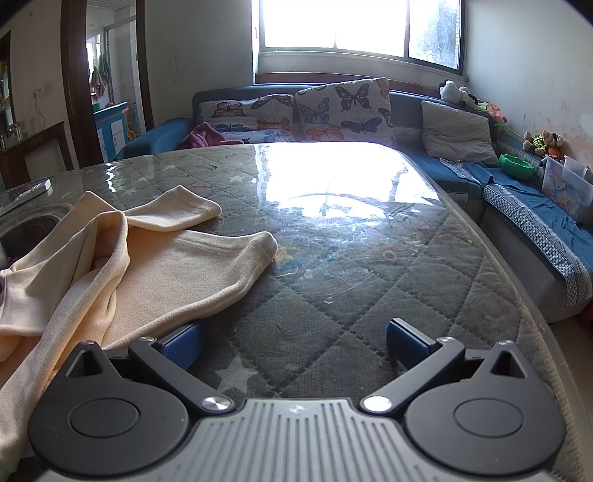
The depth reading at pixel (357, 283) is 19.4cm.
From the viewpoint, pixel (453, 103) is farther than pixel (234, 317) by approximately 143.3cm.
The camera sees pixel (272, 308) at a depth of 17.7cm.
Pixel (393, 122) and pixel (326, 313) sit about 185.2cm from each other.
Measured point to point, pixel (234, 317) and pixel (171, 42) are 209.3cm apart.
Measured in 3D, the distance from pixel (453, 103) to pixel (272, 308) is 220.9cm.
